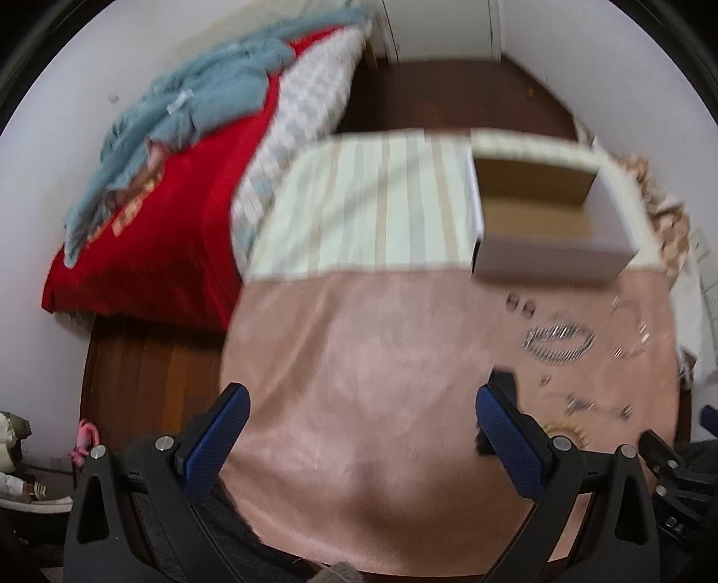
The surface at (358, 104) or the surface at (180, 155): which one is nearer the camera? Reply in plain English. The surface at (358, 104) and the surface at (180, 155) differ in depth, and the closer of them is the surface at (180, 155).
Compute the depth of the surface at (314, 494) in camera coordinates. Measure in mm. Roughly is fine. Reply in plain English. The surface at (314, 494) lies at roughly 216 mm from the camera.
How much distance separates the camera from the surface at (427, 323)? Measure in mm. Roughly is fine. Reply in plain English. Relative to the camera, the surface at (427, 323) sits at a depth of 264 mm.
